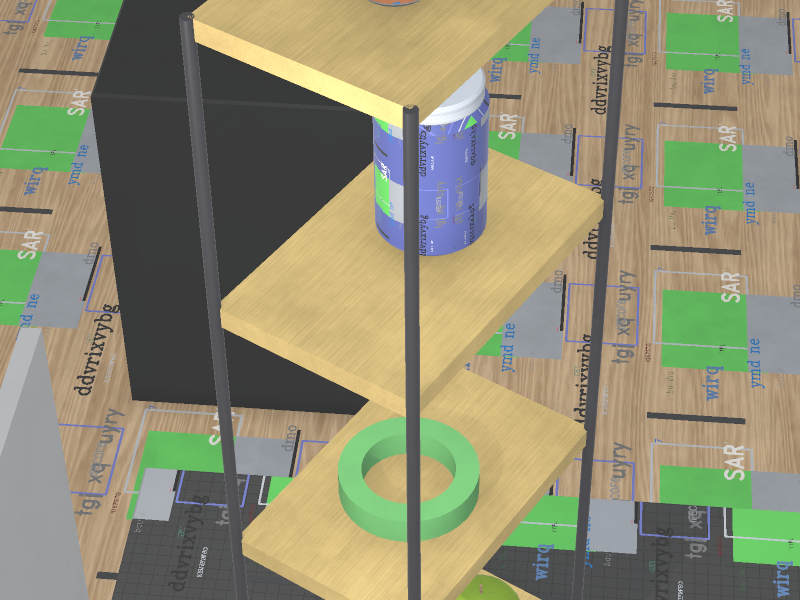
[request] What distance separates the spot at [40, 561] from the camera?
a: 2.0 metres
b: 3.0 metres
[reply] a
[request] What is the range offset of the spot at [487, 577] behind the spot at [390, 29]?
a: 1.0 metres
b: 0.6 metres
[reply] b
[request] Report the depth value at the spot at [145, 275].
a: 6.4 metres
b: 13.1 metres
c: 3.2 metres
[reply] c
